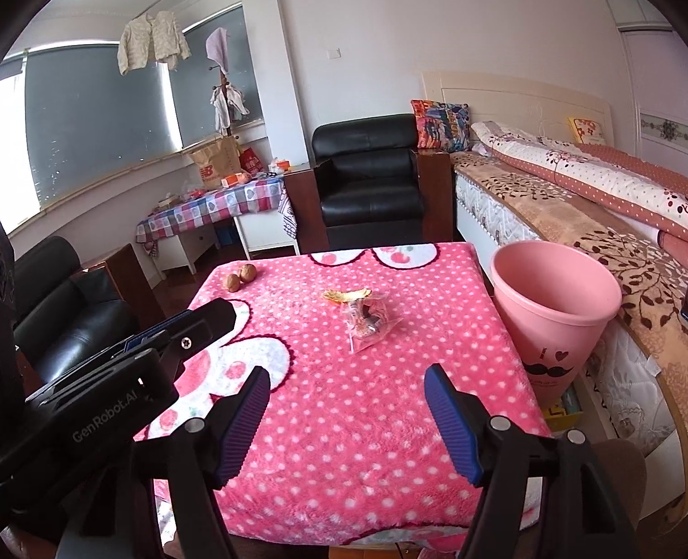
Please tell me the depth of point (x=449, y=192) as seen from the camera. Answer in metres.
1.38
What's the camera's distance to point (x=267, y=191), in metres?
1.53
Out of point (x=354, y=352) and point (x=350, y=176), which one is the farther away?
point (x=350, y=176)
What's the as-the-crow-flies distance from point (x=221, y=455) to point (x=449, y=192), in metres?
1.54
